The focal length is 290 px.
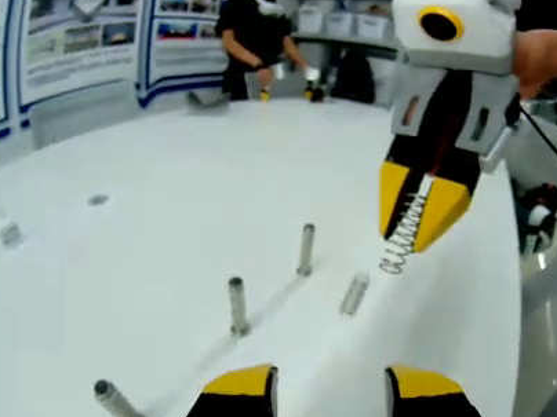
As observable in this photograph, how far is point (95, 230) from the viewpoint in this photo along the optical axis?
1.143 feet

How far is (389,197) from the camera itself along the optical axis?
0.558 feet

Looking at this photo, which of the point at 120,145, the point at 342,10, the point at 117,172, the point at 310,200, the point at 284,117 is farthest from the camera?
the point at 342,10

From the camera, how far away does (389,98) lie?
7.164 ft

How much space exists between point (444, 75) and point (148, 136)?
76.7 cm

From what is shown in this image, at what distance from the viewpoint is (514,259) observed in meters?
0.337

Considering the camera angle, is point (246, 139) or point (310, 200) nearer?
point (310, 200)

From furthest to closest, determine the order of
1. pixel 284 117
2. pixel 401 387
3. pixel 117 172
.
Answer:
pixel 284 117 > pixel 117 172 > pixel 401 387

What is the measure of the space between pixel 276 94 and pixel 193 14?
1233 millimetres

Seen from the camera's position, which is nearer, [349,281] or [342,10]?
[349,281]

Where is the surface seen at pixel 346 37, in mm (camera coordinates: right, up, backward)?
(499, 1418, -2069)

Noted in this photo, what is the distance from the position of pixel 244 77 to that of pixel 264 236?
125.7 centimetres

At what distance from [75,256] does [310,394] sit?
0.311 m

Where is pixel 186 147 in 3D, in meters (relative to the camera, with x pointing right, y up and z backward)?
(-0.217, 0.143, -0.656)

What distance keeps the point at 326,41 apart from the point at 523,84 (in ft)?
8.658

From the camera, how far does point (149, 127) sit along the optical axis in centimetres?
85.2

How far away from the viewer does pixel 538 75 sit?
14.5cm

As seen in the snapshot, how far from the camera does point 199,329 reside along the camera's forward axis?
232 mm

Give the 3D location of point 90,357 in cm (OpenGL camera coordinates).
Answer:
(-16.8, -11.9, -18.9)

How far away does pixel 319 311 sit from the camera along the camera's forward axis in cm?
25.7

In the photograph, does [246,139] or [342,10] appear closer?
[246,139]

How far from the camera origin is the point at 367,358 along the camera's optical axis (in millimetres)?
210

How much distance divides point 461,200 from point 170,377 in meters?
0.235
